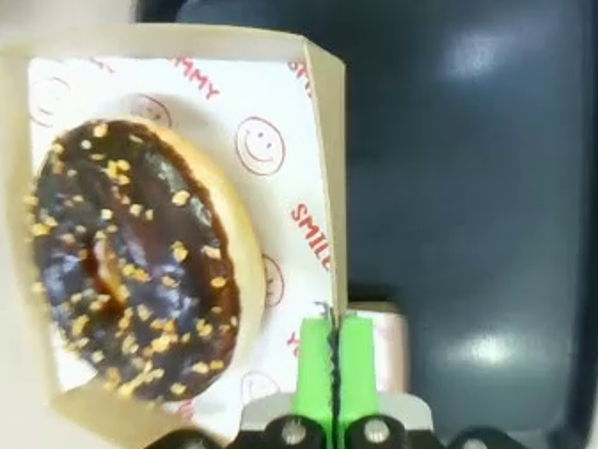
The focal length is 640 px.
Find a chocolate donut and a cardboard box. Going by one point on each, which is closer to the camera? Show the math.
Chocolate donut: at (142, 238), depth ≈ 16.9 cm
Cardboard box: at (132, 425), depth ≈ 20.7 cm
Comparison: 16.9 < 20.7
Closer: chocolate donut
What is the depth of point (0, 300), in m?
0.489
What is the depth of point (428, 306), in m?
0.434
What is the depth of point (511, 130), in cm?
38.3
